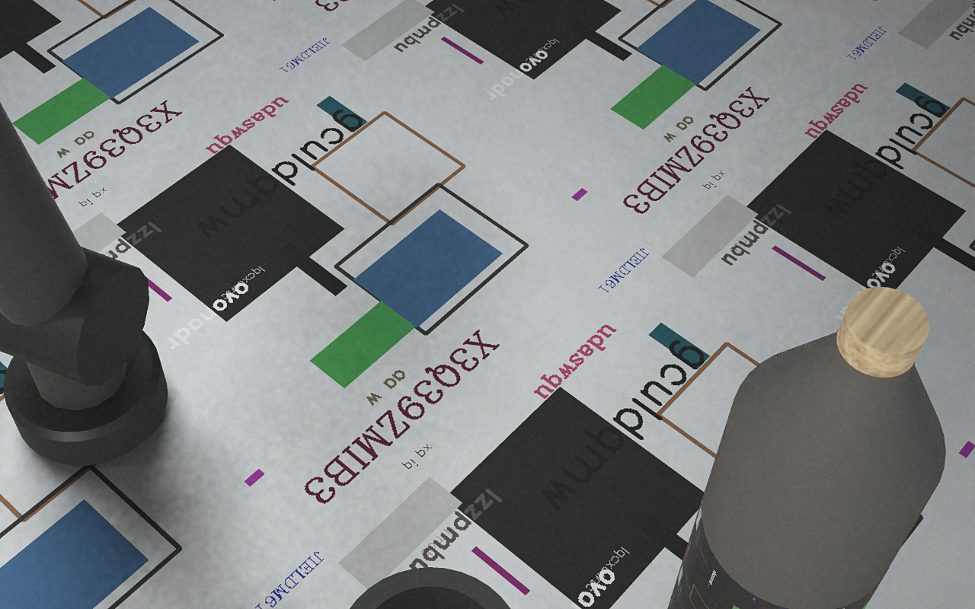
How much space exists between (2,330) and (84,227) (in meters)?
0.203

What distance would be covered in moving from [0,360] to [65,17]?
1.049ft

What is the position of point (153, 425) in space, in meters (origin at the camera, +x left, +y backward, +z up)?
(0.200, -0.810, -0.072)

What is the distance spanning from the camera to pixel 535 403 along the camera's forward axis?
83.7 cm

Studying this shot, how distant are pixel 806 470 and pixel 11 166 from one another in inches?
14.80

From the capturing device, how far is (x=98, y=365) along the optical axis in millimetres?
736

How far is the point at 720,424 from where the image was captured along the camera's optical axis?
83.2 cm

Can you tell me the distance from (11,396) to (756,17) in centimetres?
62.4

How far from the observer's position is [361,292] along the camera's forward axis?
88.6 centimetres

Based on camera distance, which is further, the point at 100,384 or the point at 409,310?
the point at 409,310

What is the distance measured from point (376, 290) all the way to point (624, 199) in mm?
187

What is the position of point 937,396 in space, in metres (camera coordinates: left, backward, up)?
(-0.282, -0.849, -0.058)

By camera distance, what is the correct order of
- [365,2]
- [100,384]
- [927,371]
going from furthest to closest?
[365,2] > [927,371] > [100,384]

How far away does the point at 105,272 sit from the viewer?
720 millimetres

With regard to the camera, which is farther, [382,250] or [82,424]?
[382,250]

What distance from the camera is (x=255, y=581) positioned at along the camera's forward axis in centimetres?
76.0

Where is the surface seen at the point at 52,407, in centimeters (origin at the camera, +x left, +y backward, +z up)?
(25.3, -78.5, -6.0)

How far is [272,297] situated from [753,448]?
1.393 feet

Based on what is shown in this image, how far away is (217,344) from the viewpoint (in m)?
0.857

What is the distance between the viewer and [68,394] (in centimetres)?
77.1

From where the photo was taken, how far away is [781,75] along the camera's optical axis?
3.349ft

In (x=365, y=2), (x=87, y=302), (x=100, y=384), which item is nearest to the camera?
(x=87, y=302)
